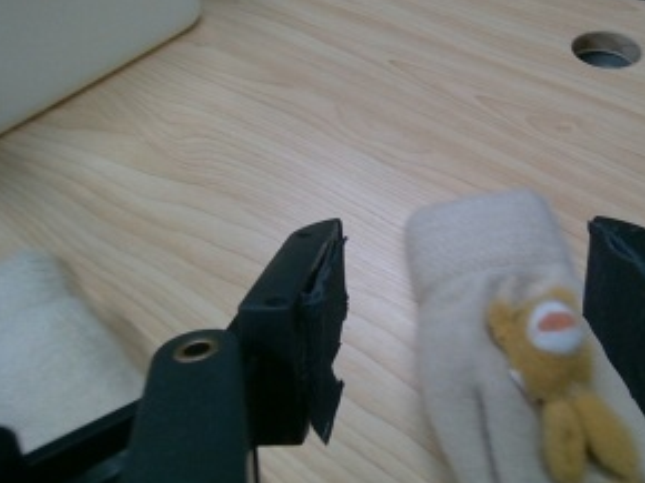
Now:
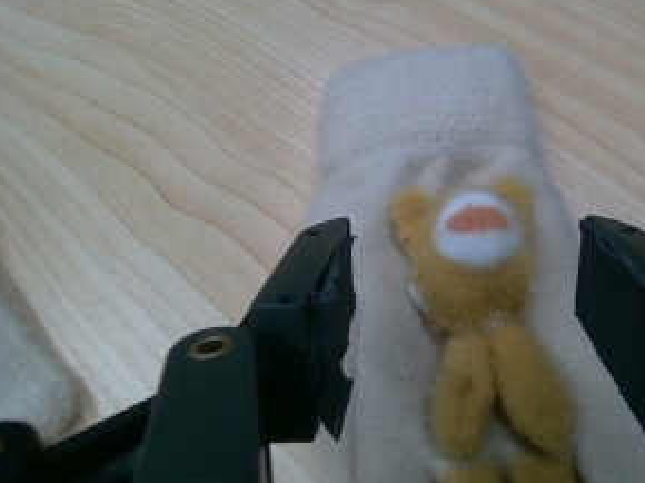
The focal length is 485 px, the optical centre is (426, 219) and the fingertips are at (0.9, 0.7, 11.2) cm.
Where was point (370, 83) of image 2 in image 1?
[447, 223]
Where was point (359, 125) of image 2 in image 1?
[446, 255]
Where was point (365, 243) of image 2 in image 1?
[472, 344]
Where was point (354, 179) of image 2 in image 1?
[452, 296]
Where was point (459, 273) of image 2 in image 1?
[550, 358]
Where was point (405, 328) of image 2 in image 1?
[516, 400]
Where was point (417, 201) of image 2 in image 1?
[502, 310]
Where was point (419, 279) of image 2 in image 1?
[519, 365]
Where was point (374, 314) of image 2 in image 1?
[495, 393]
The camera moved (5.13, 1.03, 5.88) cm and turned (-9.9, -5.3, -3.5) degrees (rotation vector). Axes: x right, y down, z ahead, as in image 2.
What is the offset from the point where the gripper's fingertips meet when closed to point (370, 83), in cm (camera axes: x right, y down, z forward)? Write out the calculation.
Same point in image 1: (447, 223)
Lens distortion: small
Without the rotation = (447, 223) rotated by (9.9, 5.3, 3.5) degrees = (495, 141)
Shift in x = 495 − 370 = 125 px
Pixels from centre = 495 − 426 = 69 px
Depth = (focal length × move right − pixels from centre × move ahead) ÷ shift = (485 × 5.13 − 69 × 5.88) ÷ 125 = (2488.05 − 405.72) ÷ 125 = 2082.33 ÷ 125 = 16.7 cm
Right of the camera = (x − centre x) × depth ÷ focal length = (370 − 426) × 16.7 ÷ 485 = -1.9 cm
Down from the camera = (y − centre y) × depth ÷ focal length = (83 − 219) × 16.7 ÷ 485 = -4.7 cm
Offset = (right, down, depth) − fingertips = (-1.9, -4.7, 16.7) − (0.9, 0.7, 11.2) = (-2.8, -5.4, 5.5) cm
Is that point where the fingertips would close? no
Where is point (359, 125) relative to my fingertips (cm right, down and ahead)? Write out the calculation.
Same point in image 1: (446, 255)
Lens distortion: small
Without the rotation = (446, 255) rotated by (9.9, 5.3, 3.5) degrees = (492, 173)
Shift in x = 492 − 359 = 133 px
Pixels from centre = 492 − 426 = 66 px
Depth = (focal length × move right − pixels from centre × move ahead) ÷ shift = (485 × 5.13 − 66 × 5.88) ÷ 133 = (2488.05 − 388.08) ÷ 133 = 2099.97 ÷ 133 = 15.8 cm
Right of the camera = (x − centre x) × depth ÷ focal length = (359 − 426) × 15.8 ÷ 485 = -2.2 cm
Down from the camera = (y − centre y) × depth ÷ focal length = (125 − 219) × 15.8 ÷ 485 = -3.1 cm
Offset = (right, down, depth) − fingertips = (-2.2, -3.1, 15.8) − (0.9, 0.7, 11.2) = (-3.1, -3.8, 4.6) cm
Is that point where the fingertips would close? no
